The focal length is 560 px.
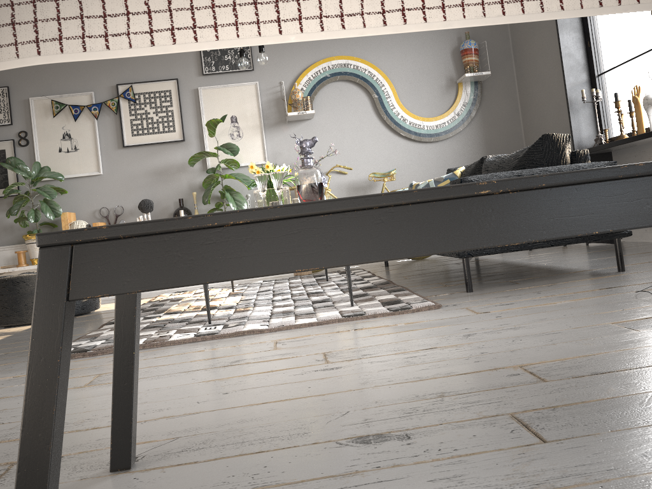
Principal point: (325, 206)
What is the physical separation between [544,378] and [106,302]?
4288 millimetres

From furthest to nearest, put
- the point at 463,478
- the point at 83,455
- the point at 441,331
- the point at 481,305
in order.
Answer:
the point at 481,305
the point at 441,331
the point at 83,455
the point at 463,478

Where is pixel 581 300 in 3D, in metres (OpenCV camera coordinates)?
(1.04, 0.38, 2.30)

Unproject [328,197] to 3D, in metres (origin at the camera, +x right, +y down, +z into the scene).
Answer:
(0.03, -0.08, 5.30)

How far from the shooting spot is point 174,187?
5381mm

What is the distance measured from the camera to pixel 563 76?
4.75 metres

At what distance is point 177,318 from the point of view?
3037mm

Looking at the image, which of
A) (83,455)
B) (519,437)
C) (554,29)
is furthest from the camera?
(554,29)

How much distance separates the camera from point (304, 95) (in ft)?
18.0

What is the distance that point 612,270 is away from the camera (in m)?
3.01

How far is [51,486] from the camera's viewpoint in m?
0.69

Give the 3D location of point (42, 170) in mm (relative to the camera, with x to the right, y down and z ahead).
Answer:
(-2533, -313, 5031)

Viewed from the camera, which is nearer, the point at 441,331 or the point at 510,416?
the point at 510,416

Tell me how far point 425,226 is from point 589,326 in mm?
1323

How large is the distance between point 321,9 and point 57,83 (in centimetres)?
548

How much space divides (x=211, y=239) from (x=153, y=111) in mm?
4965

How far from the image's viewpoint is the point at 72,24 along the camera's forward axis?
0.55 meters

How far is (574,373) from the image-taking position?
1351mm

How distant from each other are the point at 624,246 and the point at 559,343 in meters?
3.02

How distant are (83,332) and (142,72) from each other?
3.07 m

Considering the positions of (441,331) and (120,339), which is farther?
(441,331)

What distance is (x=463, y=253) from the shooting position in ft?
9.26

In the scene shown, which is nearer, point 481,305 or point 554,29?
point 481,305
